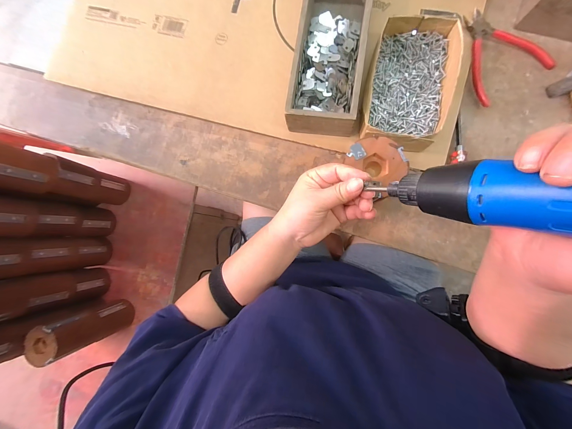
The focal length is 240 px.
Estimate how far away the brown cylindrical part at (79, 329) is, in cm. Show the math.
Edge pixels: (24, 355), (132, 304)
Physical size parallel to the image plane ≈ 28.1 cm
Size in pixels = √((132 - 24)² + (355 - 304)²) = 119 px
Depth = focal length · physical size / size in pixels = 240 · 28.1 / 119 = 56.7 cm
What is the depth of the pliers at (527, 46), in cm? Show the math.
Edge pixels: (465, 20), (554, 66)
Physical size parallel to the image plane ≈ 15.7 cm
Size in pixels = √((554 - 465)² + (66 - 20)²) = 100 px
Depth = focal length · physical size / size in pixels = 240 · 15.7 / 100 = 37.7 cm
